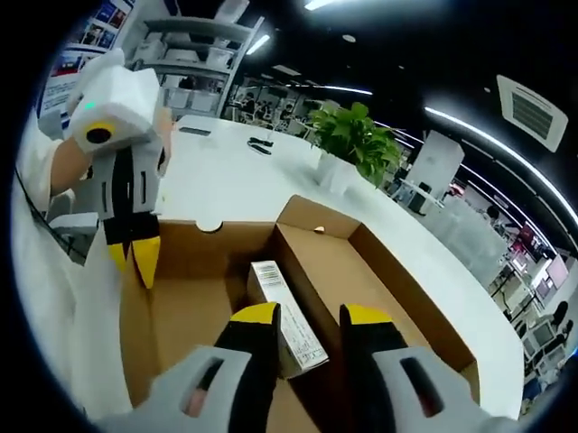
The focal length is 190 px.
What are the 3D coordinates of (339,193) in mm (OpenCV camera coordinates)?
(132, -101, 703)

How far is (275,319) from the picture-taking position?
87 millimetres

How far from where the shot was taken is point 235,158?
61.2cm

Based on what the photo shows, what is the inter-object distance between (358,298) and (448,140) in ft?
18.996

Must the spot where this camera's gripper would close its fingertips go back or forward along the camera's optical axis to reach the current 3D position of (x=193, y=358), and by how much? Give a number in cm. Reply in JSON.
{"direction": "back", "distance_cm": 8.2}

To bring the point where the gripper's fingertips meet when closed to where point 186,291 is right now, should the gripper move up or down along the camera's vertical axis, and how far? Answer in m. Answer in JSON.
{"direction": "down", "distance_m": 0.030}

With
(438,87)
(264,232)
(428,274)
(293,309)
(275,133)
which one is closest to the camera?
(293,309)

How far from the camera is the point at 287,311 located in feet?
0.501

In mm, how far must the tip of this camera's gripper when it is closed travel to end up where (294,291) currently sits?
51

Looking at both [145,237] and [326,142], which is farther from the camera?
[326,142]

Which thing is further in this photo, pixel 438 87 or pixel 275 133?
pixel 438 87

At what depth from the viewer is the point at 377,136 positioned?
0.544 metres

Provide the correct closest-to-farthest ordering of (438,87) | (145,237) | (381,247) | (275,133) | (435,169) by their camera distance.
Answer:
1. (145,237)
2. (381,247)
3. (275,133)
4. (438,87)
5. (435,169)

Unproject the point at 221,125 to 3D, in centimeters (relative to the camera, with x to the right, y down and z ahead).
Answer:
(-54.1, -62.1, 105.4)

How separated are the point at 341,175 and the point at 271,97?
5565 millimetres

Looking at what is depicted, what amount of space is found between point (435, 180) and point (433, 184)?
0.386 ft

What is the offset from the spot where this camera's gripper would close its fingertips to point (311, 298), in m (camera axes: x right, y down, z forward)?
(-0.005, 0.013, 0.028)

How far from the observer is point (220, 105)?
1558mm

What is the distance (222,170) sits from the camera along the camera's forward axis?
49.7 centimetres

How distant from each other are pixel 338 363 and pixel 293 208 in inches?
6.55

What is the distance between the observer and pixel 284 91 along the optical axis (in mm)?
4785

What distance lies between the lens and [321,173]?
68.3 cm

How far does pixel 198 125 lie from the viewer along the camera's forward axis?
87.2cm

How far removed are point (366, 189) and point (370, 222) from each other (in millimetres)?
408

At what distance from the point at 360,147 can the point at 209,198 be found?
18.44 inches

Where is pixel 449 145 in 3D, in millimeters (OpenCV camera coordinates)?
(3987, -2051, 3793)

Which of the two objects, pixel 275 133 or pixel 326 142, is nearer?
pixel 326 142
